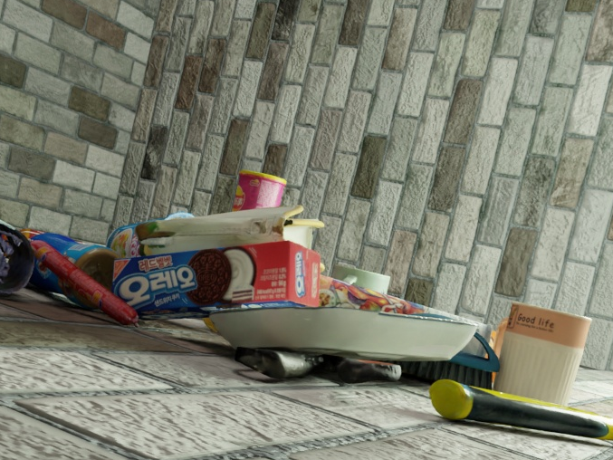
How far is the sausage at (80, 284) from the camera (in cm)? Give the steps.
Edge pixels: (29, 242), (136, 324)
Physical size parallel to the image plane: about 12.8 cm
Size in the image = sqrt((136 - 29)^2 + (324 - 242)^2) = 135 px
Focal length: about 830 px
Distance from the camera = focal length * physical size / size in the image = 830 * 12.8 / 135 = 78.7 cm
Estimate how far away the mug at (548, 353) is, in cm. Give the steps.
Edge pixels: (549, 309), (529, 397)
Physical size parallel to the image plane: about 9.9 cm
Size in the image = sqrt((549 - 529)^2 + (397 - 309)^2) = 90 px
Distance from the camera = focal length * physical size / size in the image = 830 * 9.9 / 90 = 91.3 cm
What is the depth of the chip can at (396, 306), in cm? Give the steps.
Edge pixels: (319, 283), (487, 337)
Physical size parallel to the image plane: about 20.5 cm
Size in the image = sqrt((487 - 319)^2 + (337 - 283)^2) = 176 px
Distance from the camera = focal length * physical size / size in the image = 830 * 20.5 / 176 = 96.7 cm
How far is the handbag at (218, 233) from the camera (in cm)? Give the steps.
Edge pixels: (136, 234), (323, 225)
Physical size parallel to the image plane: about 18.4 cm
Size in the image = sqrt((323 - 136)^2 + (234 - 225)^2) = 187 px
Distance from the camera = focal length * physical size / size in the image = 830 * 18.4 / 187 = 81.7 cm
